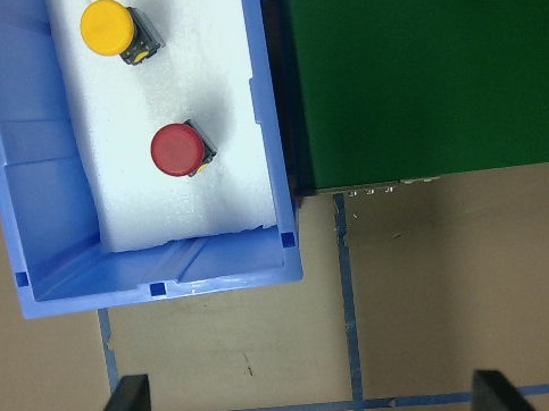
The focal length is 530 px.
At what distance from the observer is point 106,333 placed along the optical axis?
51.0 centimetres

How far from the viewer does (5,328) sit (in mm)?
512

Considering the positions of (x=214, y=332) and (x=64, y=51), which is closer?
(x=64, y=51)

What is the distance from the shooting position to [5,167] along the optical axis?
37.3cm

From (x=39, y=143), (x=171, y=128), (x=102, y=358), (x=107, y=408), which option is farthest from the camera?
(x=102, y=358)

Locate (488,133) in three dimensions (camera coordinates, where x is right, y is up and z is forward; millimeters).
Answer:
(165, 56, 406)

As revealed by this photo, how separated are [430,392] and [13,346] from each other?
40.8 centimetres

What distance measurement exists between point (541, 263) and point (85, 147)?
42.0 cm

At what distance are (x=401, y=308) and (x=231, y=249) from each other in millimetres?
185

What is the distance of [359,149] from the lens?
417mm

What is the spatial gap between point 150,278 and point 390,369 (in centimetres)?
26.2

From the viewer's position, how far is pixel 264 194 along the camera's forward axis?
445 millimetres

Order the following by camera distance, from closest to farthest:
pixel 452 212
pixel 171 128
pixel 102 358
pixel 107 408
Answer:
pixel 107 408 < pixel 171 128 < pixel 452 212 < pixel 102 358

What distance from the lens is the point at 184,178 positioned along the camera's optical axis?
0.442 meters

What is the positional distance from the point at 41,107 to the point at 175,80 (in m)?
0.111

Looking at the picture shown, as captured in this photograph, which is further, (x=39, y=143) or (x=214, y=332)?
(x=214, y=332)

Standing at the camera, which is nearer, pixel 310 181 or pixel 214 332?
pixel 310 181

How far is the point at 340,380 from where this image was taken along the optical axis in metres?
0.510

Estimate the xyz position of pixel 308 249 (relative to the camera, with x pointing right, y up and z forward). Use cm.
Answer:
(3.2, -4.0, 48.9)

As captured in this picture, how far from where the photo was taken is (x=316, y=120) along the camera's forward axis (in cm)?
41.5

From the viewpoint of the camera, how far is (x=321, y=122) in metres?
0.415

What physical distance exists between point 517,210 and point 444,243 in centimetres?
7.1

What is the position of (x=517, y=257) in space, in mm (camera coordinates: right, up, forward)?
(222, -47, 485)
